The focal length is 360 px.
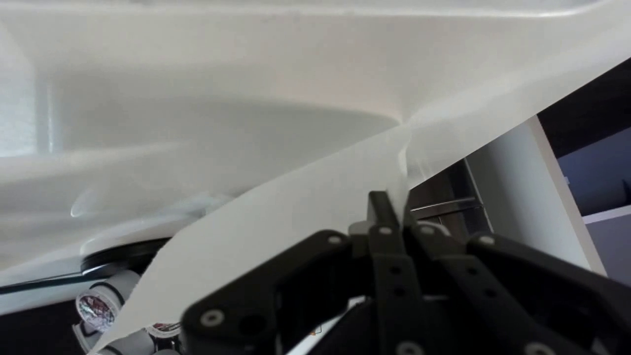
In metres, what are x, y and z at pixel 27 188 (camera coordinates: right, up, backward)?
(-0.148, -0.005, -0.184)

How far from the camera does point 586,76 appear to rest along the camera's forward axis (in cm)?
22.4

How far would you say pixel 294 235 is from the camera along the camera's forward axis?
0.19m

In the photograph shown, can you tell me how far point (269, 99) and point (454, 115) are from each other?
0.14 meters

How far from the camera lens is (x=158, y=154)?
0.601 ft

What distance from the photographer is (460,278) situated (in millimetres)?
94

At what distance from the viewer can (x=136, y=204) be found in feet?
0.82

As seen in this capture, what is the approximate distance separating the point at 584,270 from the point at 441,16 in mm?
96

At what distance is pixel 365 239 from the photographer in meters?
0.13

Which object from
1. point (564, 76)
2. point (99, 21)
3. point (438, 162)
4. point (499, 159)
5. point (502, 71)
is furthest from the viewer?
point (499, 159)

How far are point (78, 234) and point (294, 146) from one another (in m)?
0.20

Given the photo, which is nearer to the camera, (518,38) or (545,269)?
(545,269)

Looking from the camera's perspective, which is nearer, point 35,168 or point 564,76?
point 35,168

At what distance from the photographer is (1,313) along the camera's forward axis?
65.0cm

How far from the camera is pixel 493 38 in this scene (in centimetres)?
15.5

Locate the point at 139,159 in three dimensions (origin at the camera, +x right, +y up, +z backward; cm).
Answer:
(-9.0, 1.0, -18.3)

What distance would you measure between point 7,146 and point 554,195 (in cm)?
241.3
